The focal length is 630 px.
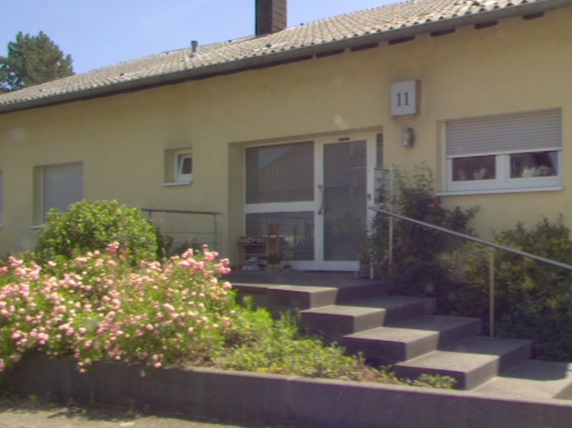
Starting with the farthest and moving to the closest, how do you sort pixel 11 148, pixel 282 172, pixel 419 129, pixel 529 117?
1. pixel 11 148
2. pixel 282 172
3. pixel 419 129
4. pixel 529 117

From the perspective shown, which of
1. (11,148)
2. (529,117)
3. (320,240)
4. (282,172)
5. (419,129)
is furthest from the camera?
(11,148)

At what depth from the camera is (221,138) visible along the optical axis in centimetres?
1086

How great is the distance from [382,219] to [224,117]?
3.32 meters

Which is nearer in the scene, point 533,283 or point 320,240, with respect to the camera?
point 533,283

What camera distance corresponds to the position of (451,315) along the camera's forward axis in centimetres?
707

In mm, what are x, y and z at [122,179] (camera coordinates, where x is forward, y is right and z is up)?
(12419, -2900, 603)

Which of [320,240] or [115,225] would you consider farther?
[320,240]

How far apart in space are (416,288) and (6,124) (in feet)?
35.5

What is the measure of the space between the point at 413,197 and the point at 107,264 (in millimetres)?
3536

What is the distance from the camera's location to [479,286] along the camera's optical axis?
24.0ft

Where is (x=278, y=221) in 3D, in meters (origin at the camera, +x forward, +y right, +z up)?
(10.54, -0.09, -0.11)

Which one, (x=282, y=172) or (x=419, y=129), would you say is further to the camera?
(x=282, y=172)

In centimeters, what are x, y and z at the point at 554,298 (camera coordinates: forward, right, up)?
(641, 287, -88)

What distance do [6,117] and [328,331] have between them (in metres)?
11.4

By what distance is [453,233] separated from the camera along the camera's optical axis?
6.87 meters

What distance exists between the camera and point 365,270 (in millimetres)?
8776

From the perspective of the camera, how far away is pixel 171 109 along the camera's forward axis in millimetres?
11686

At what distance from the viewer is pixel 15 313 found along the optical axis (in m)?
6.81

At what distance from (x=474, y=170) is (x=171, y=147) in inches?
207

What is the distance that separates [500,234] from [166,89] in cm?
669

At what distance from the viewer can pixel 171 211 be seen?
1157cm

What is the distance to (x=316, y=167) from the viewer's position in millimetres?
10030
